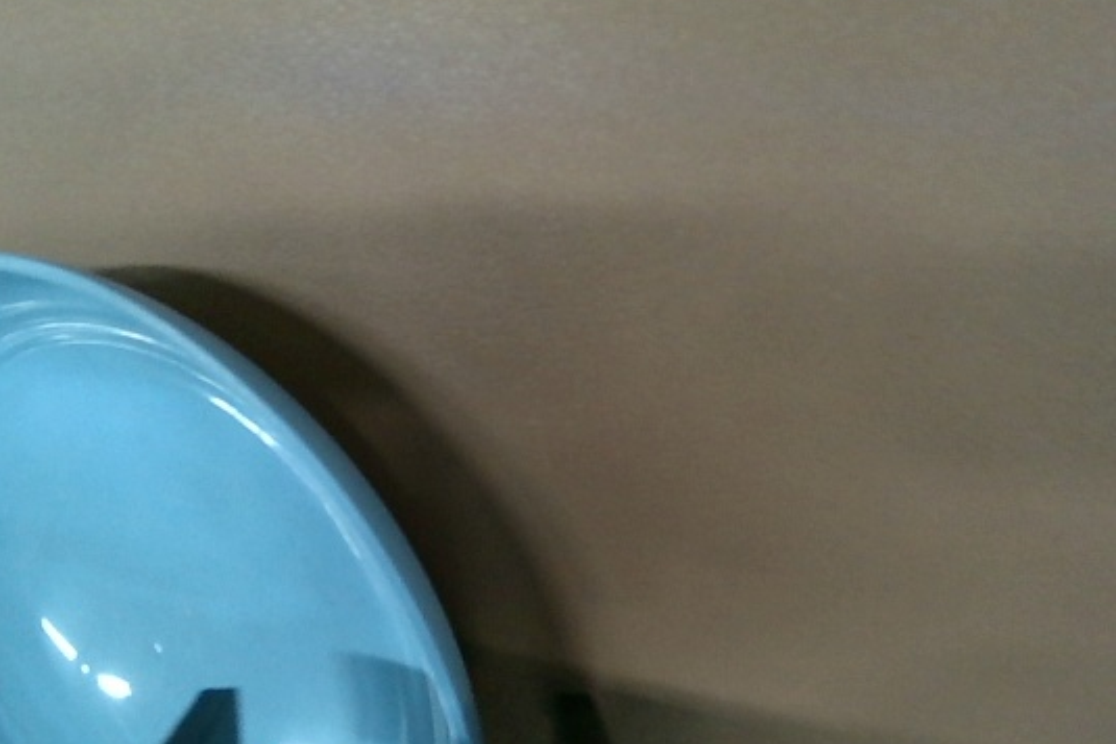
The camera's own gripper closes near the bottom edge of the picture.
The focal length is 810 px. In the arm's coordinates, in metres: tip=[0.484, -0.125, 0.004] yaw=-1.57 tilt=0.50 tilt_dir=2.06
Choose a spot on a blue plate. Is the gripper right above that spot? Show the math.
Blue plate: pixel (76, 519)
Going straight down, the gripper lands at: (401, 730)
Offset right in the picture ≈ -0.090 m
Offset up in the picture ≈ 0.029 m
Picture right, in the arm's axes = (cos(yaw), sin(yaw)) = (cos(-1.57), sin(-1.57)) = (0.001, -1.000)
Picture up, in the arm's axes = (-sin(yaw), cos(yaw)) = (1.000, 0.001)
Move = offset right · picture right + offset up · picture up = -0.090 · (0.001, -1.000) + 0.029 · (1.000, 0.001) = (0.029, 0.090) m
Goal = tip + move = (0.484, -0.125) + (0.029, 0.090) = (0.513, -0.035) m
Distance to move = √(0.029² + 0.090²) = 0.095 m
Lined up (within 0.02 m)? 0.095 ≥ 0.02, so no
